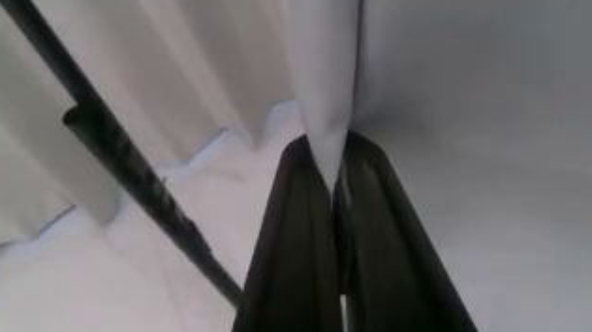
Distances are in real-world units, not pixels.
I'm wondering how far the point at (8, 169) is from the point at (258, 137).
around 57 cm
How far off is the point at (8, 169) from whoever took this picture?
around 133 cm
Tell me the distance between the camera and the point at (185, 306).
around 127 cm
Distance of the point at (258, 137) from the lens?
around 148 cm
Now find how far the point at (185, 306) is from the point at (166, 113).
around 44 cm
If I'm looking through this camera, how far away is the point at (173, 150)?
around 147 cm
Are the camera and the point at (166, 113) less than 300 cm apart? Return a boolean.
true
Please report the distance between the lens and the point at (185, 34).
around 124 cm
